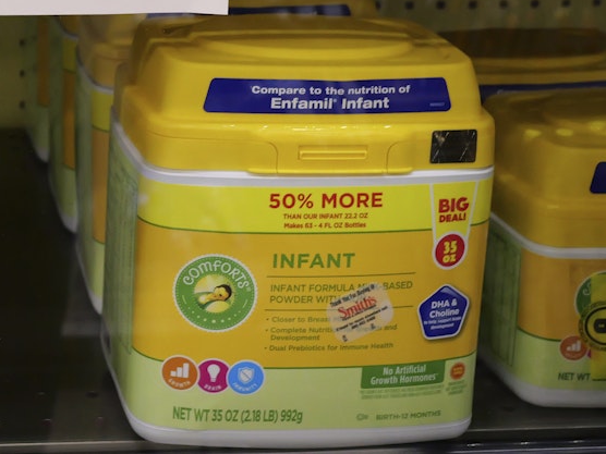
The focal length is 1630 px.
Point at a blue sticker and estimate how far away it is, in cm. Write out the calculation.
Location: (326, 97)
Endpoints: (206, 97), (448, 95)
Size in pixels = √((448 − 206)² + (97 − 95)²) = 242 px
Real size ≈ 10.9 cm
Distance from the camera = focal length × real size ÷ size in pixels = 1630 × 10.9 ÷ 242 = 73.4 cm
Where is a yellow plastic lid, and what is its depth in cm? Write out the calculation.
Location: (301, 96)
Endpoints: (118, 86), (487, 115)
Size in pixels = √((487 − 118)² + (115 − 86)²) = 370 px
Real size ≈ 16.7 cm
Distance from the camera = focal length × real size ÷ size in pixels = 1630 × 16.7 ÷ 370 = 73.6 cm
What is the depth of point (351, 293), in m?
0.742
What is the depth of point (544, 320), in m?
0.783
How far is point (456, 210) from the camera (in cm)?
74.3
